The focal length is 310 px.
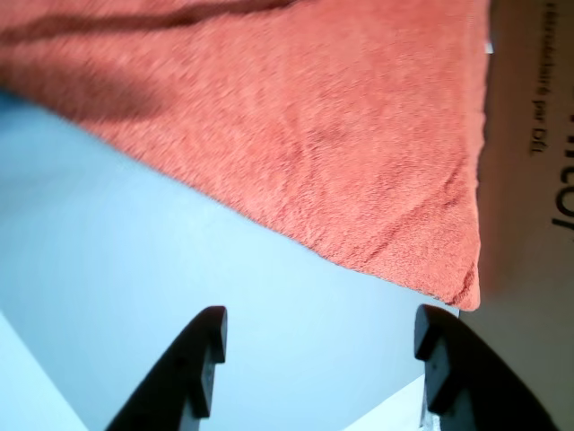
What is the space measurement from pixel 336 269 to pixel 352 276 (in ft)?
0.071

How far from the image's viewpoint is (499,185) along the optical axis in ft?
0.982

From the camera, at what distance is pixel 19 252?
0.162 metres

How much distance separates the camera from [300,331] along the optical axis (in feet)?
0.891

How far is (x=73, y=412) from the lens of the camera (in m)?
0.205

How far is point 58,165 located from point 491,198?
1.193 feet

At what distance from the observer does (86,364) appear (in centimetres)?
19.8

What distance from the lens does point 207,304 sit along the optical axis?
21.6 cm

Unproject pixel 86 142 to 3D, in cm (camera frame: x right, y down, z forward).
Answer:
(-8.9, -4.8, 15.9)

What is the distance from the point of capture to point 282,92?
180 millimetres

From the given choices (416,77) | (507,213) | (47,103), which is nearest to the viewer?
(47,103)

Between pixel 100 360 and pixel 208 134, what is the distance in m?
0.157

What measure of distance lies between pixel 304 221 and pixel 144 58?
0.129 metres

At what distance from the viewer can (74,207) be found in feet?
0.546

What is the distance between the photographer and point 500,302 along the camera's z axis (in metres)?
0.340

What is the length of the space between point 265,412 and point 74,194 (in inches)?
9.63

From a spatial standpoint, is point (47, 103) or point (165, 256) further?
point (165, 256)

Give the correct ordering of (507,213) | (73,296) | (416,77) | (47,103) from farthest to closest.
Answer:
(507,213) → (416,77) → (73,296) → (47,103)

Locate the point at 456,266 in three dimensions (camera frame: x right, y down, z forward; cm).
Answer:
(18.6, 2.9, 29.9)

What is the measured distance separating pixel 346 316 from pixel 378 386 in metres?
0.135

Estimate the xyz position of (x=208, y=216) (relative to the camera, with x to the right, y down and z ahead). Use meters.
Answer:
(-0.034, -0.012, 0.199)

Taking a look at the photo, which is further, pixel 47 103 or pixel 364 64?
pixel 364 64
